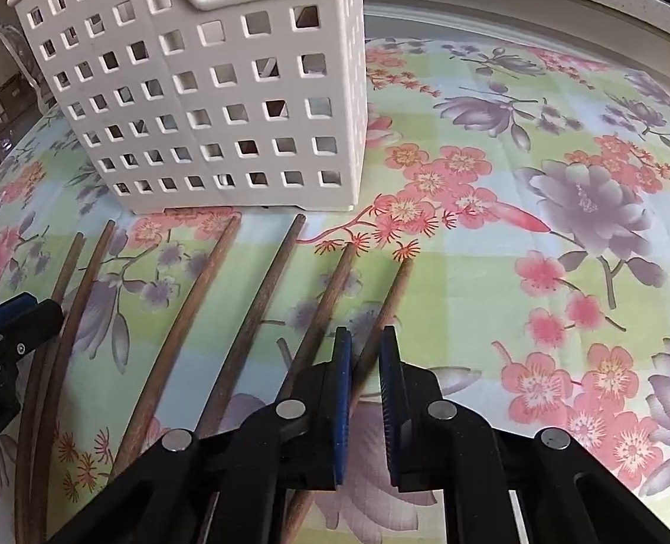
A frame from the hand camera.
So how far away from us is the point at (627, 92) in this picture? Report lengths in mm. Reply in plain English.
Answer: It's about 236 millimeters away.
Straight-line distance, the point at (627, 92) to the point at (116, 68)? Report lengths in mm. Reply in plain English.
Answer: It's about 404 millimeters.
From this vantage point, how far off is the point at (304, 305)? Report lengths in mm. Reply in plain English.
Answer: Maybe 149 millimeters.
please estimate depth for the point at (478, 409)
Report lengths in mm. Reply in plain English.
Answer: It's roughly 116 millimeters from the lens.
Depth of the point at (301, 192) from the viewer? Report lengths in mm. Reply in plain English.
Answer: Maybe 164 millimeters.
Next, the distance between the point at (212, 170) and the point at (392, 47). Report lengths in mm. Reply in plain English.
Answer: About 241 millimeters.
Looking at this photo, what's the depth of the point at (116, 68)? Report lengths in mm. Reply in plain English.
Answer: Its depth is about 113 millimeters.
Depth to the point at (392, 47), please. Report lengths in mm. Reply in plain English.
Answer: 295 millimeters, roughly.
